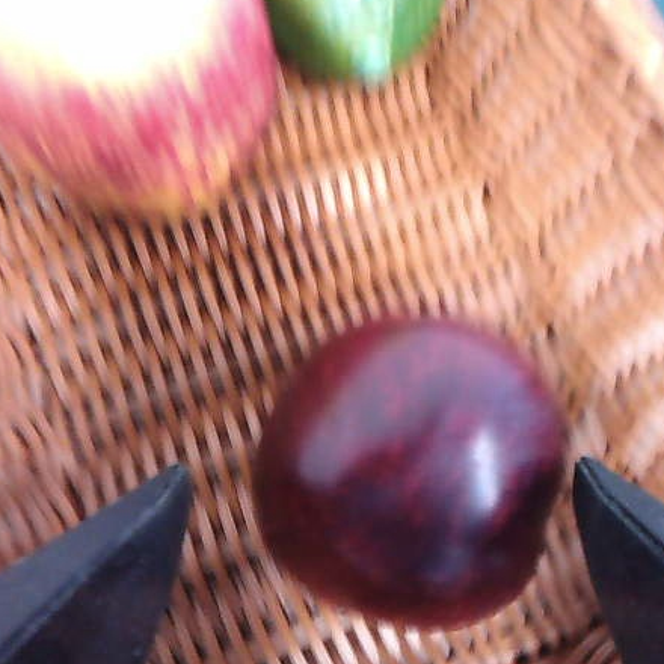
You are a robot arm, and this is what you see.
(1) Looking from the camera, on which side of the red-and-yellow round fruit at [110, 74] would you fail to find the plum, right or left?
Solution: Left
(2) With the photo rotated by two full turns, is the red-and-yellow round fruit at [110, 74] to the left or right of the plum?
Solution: Left
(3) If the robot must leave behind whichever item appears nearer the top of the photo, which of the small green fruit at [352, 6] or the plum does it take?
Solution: The plum
